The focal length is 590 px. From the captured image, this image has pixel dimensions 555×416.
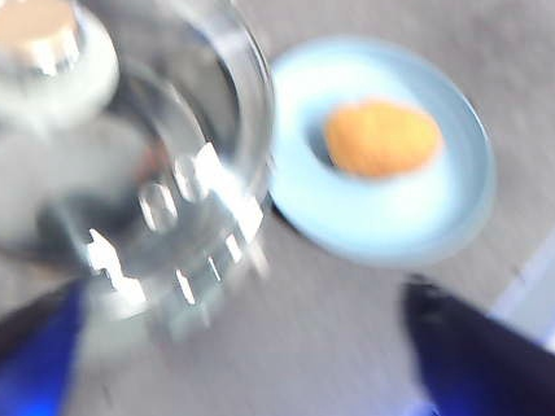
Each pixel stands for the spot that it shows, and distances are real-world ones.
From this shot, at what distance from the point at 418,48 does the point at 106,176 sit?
0.33 metres

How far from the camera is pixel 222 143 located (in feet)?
1.22

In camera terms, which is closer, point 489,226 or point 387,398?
point 387,398

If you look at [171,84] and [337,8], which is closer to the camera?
[171,84]

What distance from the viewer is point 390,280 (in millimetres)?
457

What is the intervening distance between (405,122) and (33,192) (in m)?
0.27

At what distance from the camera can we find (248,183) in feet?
1.04

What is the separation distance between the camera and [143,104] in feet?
1.34

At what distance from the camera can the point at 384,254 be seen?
0.46 metres

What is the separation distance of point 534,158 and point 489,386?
503 mm

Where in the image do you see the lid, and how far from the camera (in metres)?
(42, 125), 0.275 metres

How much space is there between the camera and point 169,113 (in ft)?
1.36

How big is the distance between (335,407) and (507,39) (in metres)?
0.58

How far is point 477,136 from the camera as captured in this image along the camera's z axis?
50.9 cm

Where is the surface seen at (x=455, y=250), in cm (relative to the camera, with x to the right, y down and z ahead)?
(14.2, 3.4, 48.2)

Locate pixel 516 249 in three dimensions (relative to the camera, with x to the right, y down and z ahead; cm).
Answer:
(19.4, 3.3, 49.4)

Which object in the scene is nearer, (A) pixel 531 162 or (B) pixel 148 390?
(B) pixel 148 390

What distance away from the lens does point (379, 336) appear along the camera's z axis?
1.435 feet
